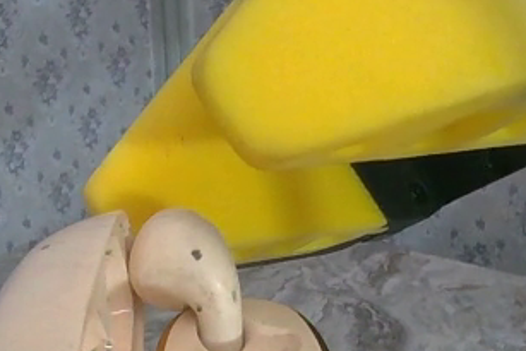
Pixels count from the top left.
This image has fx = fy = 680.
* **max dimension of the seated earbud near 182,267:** 1.6 centimeters.
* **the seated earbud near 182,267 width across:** 1.1 centimeters.
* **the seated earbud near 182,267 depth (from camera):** 8.4 centimeters.
